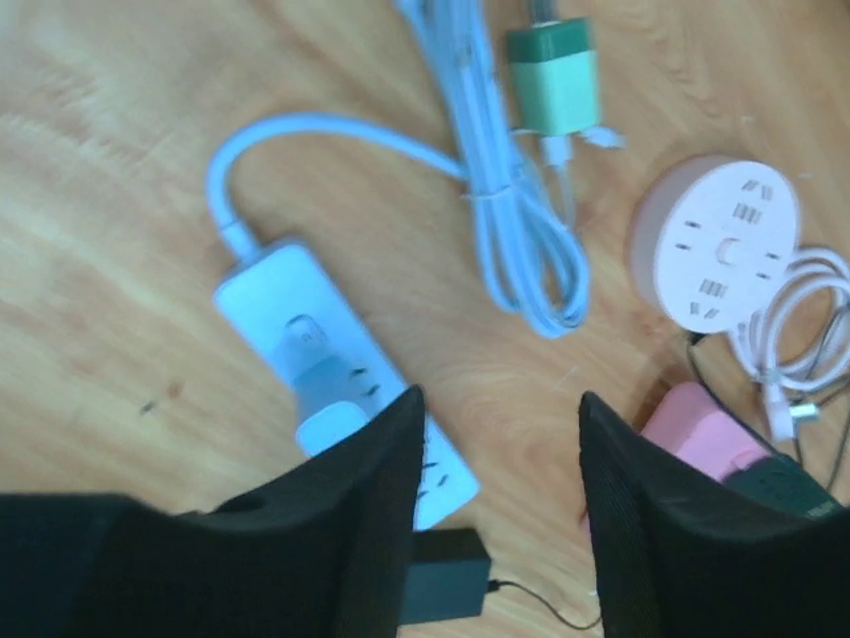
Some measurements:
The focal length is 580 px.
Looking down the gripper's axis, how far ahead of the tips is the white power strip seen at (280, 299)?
8.4 centimeters
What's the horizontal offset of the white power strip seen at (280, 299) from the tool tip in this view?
left: 9.8 centimeters
